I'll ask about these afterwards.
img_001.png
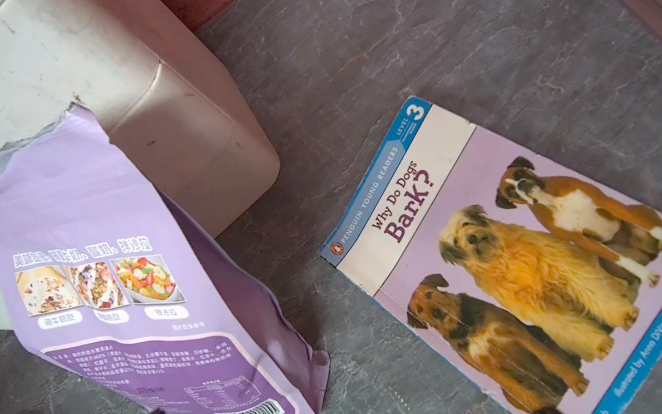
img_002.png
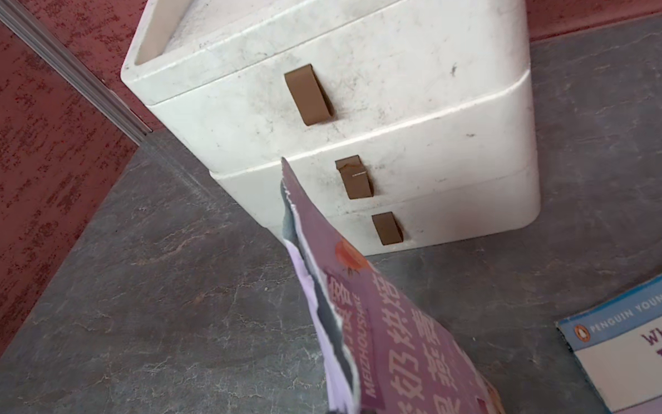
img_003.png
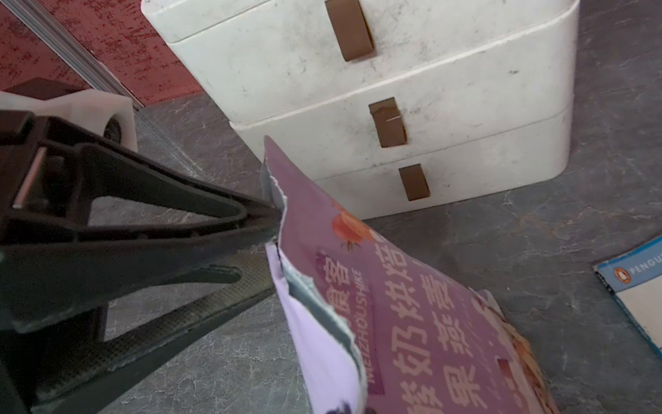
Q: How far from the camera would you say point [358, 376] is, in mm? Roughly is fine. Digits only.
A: 90
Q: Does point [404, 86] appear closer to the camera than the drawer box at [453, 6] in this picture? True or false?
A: False.
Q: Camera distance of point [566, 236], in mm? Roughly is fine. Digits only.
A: 306
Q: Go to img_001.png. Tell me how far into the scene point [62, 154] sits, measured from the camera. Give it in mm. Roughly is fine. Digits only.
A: 170
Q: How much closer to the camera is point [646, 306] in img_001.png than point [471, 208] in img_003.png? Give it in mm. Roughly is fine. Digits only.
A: 140
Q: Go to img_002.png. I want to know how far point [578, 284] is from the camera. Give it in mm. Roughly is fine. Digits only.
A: 295
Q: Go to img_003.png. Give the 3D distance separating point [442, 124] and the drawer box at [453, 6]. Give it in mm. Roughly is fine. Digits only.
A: 85
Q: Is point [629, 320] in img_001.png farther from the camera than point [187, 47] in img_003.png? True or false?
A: False.
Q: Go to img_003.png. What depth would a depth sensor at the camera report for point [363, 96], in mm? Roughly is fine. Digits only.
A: 280
